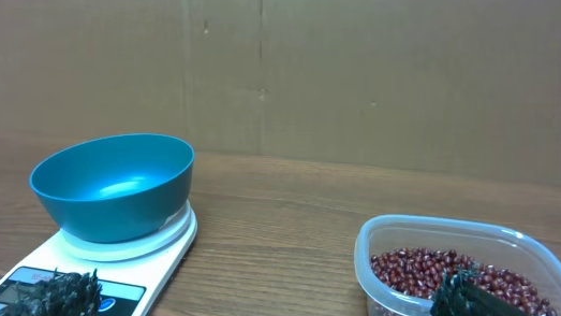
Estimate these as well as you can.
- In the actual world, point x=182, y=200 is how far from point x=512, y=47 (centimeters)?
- 50.1 cm
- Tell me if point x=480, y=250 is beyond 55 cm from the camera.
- no
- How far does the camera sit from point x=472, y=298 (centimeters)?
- 8.0 cm
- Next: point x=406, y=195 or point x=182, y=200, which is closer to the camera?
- point x=182, y=200
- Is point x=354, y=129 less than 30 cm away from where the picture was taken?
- no
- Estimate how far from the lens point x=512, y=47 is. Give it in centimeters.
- 50.8 cm
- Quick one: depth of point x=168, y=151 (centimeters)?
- 43.5 cm
